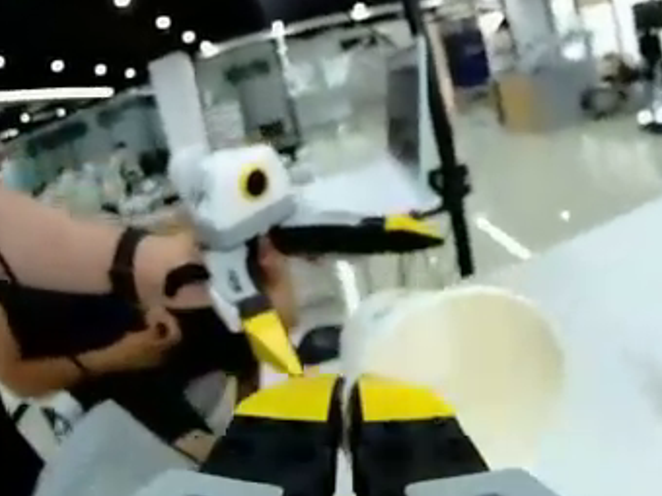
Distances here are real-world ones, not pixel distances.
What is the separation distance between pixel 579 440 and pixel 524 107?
524.8 cm

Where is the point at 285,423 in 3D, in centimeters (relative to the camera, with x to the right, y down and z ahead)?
(-1.0, 3.9, 8.6)

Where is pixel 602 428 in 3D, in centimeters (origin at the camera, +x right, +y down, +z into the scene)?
(26.3, 19.1, 31.7)

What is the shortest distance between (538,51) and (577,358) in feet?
18.659

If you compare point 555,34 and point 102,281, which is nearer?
point 102,281

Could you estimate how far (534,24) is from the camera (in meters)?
4.573

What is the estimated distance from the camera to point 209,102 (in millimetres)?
6018

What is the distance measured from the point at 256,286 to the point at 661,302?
1.734 ft

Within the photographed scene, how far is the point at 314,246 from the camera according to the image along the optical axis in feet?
1.100

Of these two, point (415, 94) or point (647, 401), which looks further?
point (415, 94)

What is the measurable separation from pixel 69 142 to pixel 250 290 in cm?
676.2

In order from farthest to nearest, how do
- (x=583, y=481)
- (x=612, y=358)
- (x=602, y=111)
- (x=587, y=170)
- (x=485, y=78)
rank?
(x=485, y=78), (x=602, y=111), (x=587, y=170), (x=612, y=358), (x=583, y=481)

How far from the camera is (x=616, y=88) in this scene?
428.5 centimetres

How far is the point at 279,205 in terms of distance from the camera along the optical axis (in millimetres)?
320

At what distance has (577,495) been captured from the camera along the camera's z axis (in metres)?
0.267

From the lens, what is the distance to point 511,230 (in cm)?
270.2

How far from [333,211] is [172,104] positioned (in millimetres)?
6708

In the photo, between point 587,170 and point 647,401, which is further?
point 587,170

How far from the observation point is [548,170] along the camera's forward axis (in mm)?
3534

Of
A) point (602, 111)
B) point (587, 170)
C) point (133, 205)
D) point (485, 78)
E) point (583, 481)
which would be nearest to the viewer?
point (583, 481)

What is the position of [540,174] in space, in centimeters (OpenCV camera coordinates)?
(196.6, -64.9, 348.6)

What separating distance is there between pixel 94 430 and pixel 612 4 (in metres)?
6.472

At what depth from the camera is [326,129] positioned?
5961 millimetres
